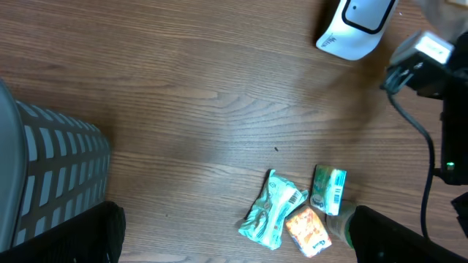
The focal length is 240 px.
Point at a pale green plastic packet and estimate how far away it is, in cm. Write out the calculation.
Pixel: (281, 197)
Edges: (257, 242), (290, 181)
Apparent size = sqrt((290 - 257)**2 + (242 - 181)**2) = 69 px
True size ~ 11.2 cm
Depth = focal length * true size / apparent size = 240 * 11.2 / 69 = 39.0 cm
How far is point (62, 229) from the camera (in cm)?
6.9
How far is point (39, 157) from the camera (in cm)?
16.8
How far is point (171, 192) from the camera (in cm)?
40.0
